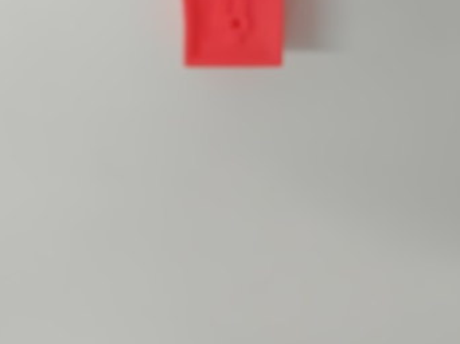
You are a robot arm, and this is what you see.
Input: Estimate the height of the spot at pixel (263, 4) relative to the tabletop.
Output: Roughly 44 mm.
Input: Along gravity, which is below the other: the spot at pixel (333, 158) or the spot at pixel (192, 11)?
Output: The spot at pixel (333, 158).
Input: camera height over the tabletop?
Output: Roughly 403 mm.
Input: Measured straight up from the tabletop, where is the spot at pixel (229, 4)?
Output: Roughly 46 mm.
